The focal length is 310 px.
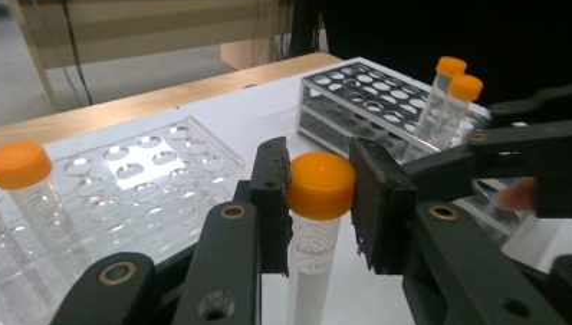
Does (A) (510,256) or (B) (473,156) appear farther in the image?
(A) (510,256)

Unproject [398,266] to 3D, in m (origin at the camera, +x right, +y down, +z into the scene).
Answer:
(0.029, 0.027, 0.081)

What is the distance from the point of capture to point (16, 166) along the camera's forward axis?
126 mm

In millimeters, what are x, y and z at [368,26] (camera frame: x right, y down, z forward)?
(351, -578, 1313)

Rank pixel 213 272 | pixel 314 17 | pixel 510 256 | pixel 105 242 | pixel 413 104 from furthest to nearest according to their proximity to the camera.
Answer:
pixel 314 17, pixel 413 104, pixel 510 256, pixel 105 242, pixel 213 272

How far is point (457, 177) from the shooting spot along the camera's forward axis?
5.10 inches

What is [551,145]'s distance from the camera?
116mm

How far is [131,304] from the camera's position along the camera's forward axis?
0.163ft

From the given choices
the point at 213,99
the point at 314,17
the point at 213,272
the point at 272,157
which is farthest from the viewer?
the point at 314,17

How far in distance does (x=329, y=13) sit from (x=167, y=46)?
2.599 feet

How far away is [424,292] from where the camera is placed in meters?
0.07

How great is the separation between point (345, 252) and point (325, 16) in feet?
4.82

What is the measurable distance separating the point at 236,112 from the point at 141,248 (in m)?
0.25

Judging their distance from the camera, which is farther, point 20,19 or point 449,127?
point 20,19

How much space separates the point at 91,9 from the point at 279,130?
1265 mm

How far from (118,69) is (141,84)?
0.29 metres

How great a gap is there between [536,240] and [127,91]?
199.2 cm

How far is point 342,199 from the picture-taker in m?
0.09

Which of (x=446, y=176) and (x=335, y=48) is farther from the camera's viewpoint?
(x=335, y=48)

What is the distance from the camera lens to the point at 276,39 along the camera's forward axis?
180.2 centimetres

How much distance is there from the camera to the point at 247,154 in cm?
34.4

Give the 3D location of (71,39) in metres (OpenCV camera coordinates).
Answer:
(-0.845, -0.483, 1.202)

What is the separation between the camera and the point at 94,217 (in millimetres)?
170
